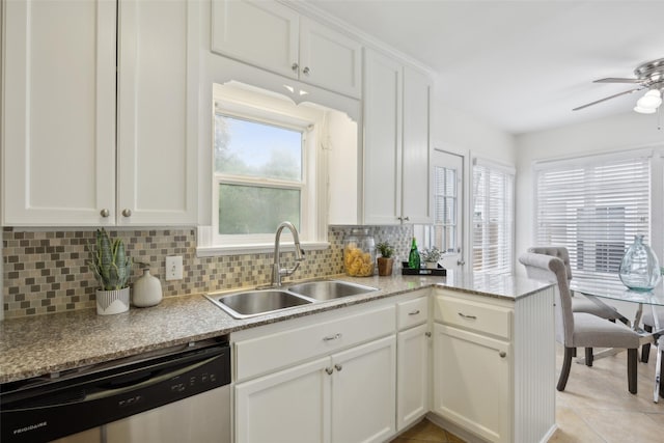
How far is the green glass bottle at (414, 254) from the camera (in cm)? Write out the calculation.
Endpoints: (414, 236), (414, 268)
Physical size ≈ 24.2 cm
Apparent size = 268 − 236 = 32 px
Focal length ≈ 330 px
Distance from the camera = focal length × physical size ÷ apparent size = 330 × 24.2 ÷ 32 = 249.6 cm
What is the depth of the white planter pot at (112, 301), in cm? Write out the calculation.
Endpoints: (95, 300), (129, 300)
Physical size ≈ 14.2 cm
Apparent size = 129 − 95 = 34 px
Distance from the camera = focal length × physical size ÷ apparent size = 330 × 14.2 ÷ 34 = 137.8 cm
